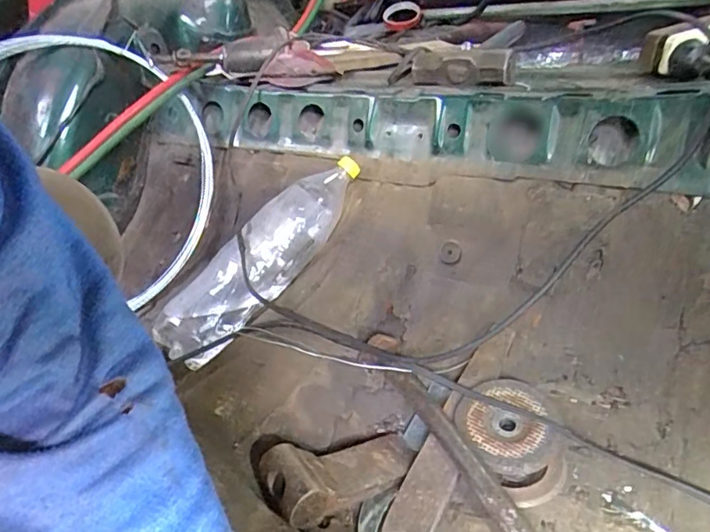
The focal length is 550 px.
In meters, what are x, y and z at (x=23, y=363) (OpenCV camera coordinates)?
(-0.110, 0.033, 0.181)

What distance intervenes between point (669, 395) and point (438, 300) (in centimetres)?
25.8

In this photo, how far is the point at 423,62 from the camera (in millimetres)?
759

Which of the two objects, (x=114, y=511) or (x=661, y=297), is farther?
(x=661, y=297)

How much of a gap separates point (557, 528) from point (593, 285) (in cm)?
25.7

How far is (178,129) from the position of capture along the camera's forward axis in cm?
99.1

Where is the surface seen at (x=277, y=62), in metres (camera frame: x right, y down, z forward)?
(-0.119, -0.312, 0.840)

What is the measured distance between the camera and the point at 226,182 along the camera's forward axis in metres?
0.91

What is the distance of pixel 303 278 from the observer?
698mm

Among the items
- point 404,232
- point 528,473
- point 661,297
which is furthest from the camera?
point 404,232

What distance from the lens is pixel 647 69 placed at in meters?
0.63

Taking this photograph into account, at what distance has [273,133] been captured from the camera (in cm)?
85.9

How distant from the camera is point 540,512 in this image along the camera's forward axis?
1.536ft

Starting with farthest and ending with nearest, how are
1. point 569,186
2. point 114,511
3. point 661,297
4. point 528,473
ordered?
point 569,186 > point 661,297 > point 528,473 > point 114,511

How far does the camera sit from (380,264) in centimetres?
67.9

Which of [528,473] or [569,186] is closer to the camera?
[528,473]

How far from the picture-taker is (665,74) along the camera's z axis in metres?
0.62

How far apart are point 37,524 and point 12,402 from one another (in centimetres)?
4.3

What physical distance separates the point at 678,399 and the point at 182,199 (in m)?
0.78

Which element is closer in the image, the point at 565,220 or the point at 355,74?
the point at 565,220

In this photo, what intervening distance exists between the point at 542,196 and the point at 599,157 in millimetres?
71

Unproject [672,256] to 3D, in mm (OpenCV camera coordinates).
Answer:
(321, -10, 560)

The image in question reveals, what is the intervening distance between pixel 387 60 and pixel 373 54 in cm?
2.5
